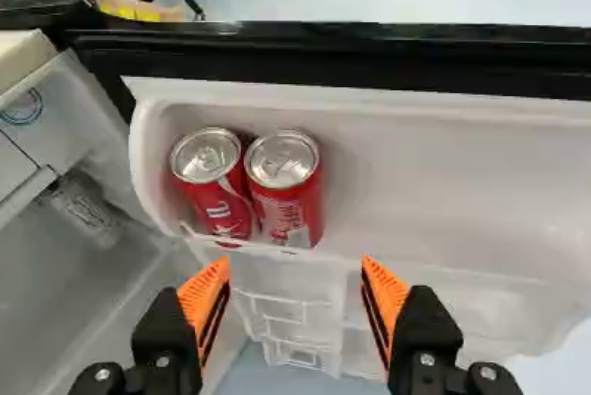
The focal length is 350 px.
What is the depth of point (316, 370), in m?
0.795
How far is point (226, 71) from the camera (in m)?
0.234
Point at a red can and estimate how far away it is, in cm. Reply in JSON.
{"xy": [282, 160], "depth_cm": 25.3}
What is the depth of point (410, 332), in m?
0.128
